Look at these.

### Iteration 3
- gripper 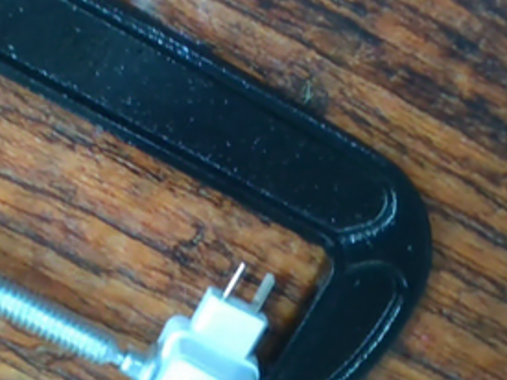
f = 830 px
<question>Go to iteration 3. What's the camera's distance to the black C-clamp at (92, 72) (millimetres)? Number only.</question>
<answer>316</answer>

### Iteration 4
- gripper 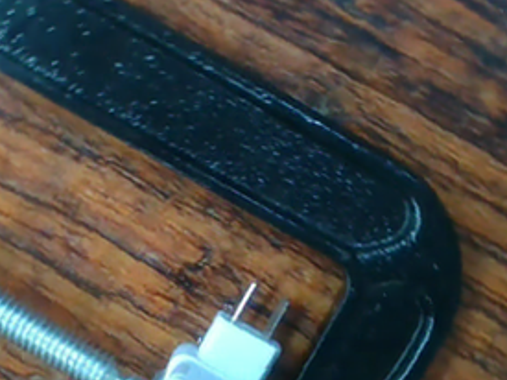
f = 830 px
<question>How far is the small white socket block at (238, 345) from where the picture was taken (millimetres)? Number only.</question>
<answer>315</answer>
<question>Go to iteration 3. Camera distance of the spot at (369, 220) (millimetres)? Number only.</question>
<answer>338</answer>

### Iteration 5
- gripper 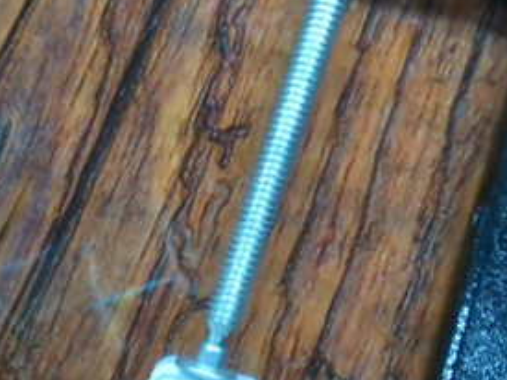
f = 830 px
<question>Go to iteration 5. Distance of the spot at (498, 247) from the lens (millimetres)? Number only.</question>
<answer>323</answer>
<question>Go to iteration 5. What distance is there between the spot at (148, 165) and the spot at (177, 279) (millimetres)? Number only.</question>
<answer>49</answer>
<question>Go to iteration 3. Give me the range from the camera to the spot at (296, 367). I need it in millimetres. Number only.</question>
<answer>348</answer>
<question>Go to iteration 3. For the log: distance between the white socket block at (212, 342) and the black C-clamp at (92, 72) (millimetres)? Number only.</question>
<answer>118</answer>
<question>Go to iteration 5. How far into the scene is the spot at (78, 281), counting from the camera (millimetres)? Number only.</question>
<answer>338</answer>
